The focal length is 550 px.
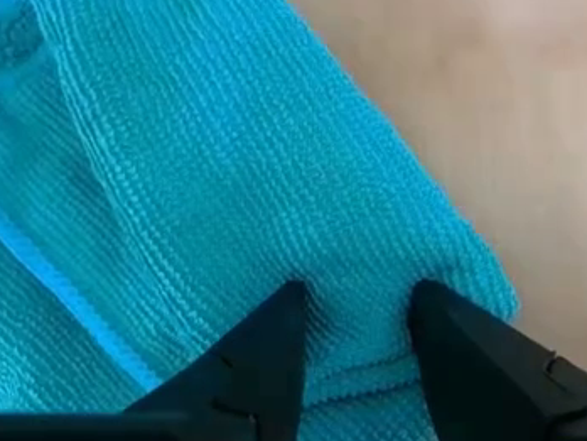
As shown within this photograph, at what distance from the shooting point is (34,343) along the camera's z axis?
4.69 inches

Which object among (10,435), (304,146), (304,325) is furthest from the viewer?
(304,146)

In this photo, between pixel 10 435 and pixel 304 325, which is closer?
pixel 10 435

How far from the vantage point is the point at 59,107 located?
0.124m

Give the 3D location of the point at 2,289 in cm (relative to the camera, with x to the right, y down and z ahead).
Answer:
(-6.4, 1.5, 12.3)

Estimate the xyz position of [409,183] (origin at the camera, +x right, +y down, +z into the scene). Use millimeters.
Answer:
(21, -7, 98)

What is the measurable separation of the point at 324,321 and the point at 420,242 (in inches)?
0.88

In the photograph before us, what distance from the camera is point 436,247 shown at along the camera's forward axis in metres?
0.095

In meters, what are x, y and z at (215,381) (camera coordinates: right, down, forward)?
(-0.009, 0.019, 0.066)

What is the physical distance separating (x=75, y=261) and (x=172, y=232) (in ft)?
0.082

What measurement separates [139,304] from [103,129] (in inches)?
1.43

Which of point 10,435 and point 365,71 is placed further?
point 365,71

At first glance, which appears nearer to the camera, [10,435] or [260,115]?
[10,435]

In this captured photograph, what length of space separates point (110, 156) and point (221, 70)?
28 millimetres

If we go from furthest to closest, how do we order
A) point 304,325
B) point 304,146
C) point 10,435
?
point 304,146
point 304,325
point 10,435

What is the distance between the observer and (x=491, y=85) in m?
0.097

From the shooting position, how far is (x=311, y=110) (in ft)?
0.341

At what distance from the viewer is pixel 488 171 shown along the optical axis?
0.318 feet

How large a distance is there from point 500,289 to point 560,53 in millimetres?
43

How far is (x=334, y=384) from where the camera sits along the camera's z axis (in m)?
0.098

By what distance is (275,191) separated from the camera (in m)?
0.104

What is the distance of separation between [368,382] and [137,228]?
53 mm

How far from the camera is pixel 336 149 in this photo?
0.333ft
